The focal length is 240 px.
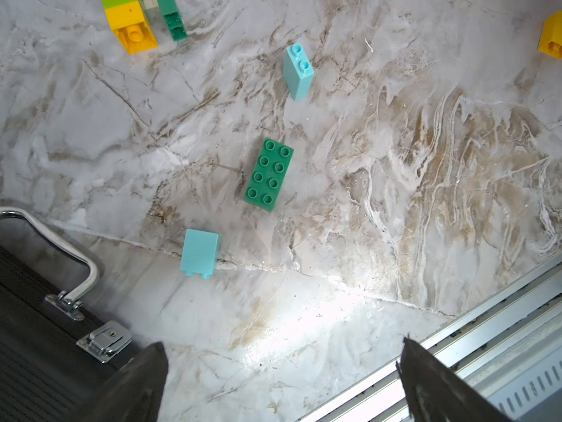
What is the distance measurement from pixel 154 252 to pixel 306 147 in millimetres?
191

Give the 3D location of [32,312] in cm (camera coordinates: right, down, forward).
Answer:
(-19.6, 7.5, 18.6)

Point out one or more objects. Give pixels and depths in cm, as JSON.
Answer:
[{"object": "yellow brick", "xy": [560, 34], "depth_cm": 28.9}]

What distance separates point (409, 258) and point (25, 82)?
438mm

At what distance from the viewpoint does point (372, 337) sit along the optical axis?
10.02 inches

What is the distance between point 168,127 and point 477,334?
0.406 metres

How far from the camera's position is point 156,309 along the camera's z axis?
0.781 feet

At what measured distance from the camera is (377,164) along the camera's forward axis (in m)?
0.271

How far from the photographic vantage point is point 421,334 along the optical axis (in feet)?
0.851

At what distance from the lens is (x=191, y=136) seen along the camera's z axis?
0.839 feet

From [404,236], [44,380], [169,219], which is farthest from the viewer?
[404,236]

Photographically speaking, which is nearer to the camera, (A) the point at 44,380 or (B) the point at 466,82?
(A) the point at 44,380

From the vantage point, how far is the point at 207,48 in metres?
0.265

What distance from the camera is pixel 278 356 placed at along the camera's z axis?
244 mm

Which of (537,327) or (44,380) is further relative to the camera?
(537,327)

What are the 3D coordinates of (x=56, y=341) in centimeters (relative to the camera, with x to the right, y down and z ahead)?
(-17.3, 9.4, 18.0)

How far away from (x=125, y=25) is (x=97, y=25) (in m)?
0.060

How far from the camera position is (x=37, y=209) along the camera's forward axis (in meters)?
0.236
